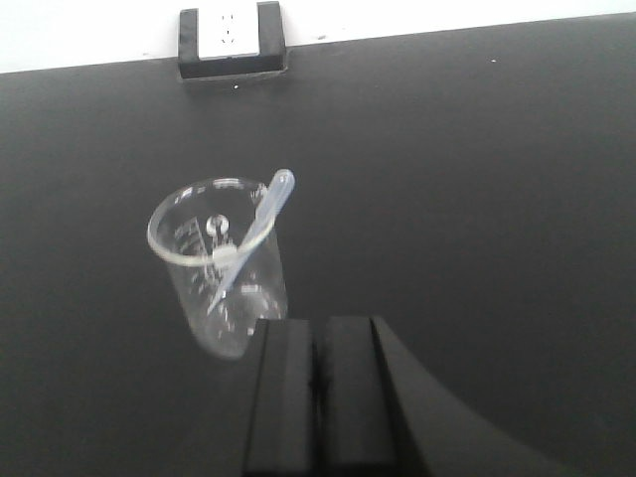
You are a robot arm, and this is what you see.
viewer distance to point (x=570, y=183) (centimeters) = 43
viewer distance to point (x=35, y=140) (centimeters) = 58
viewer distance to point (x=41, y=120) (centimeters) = 63
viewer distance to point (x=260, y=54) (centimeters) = 67
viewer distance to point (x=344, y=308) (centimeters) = 34
